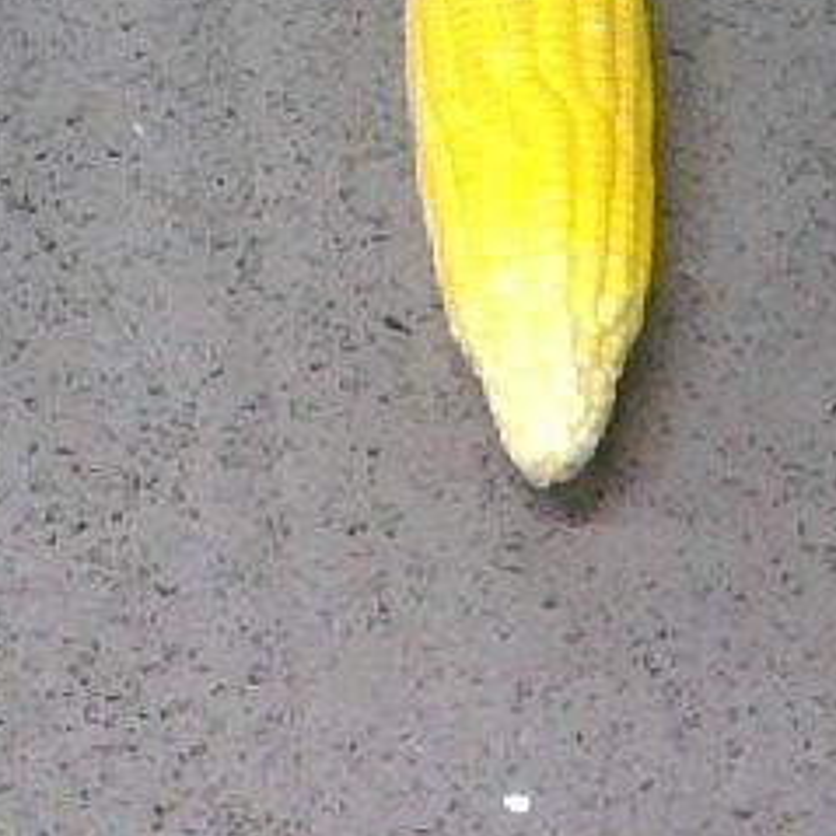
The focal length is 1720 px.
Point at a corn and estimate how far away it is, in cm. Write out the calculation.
Pixel: (533, 148)
Opposite edges: (418, 179), (655, 169)
Size in the image = √((655 − 418)² + (179 − 169)²) = 237 px
Actual size ≈ 4.6 cm
Distance from the camera = focal length × actual size / size in the image = 1720 × 4.6 / 237 = 33.4 cm
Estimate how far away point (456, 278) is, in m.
0.321
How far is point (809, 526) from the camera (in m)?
0.323
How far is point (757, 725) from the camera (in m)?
0.300
